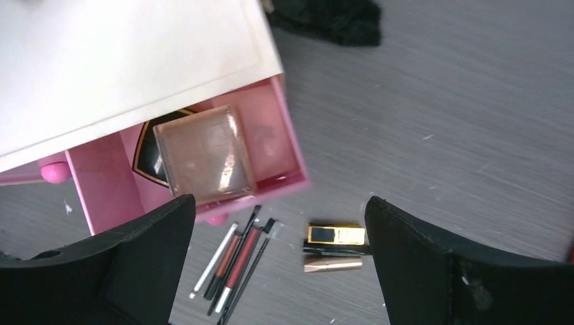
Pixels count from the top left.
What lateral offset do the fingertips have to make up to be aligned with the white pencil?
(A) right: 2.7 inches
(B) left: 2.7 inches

B

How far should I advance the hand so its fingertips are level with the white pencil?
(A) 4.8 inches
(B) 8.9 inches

A

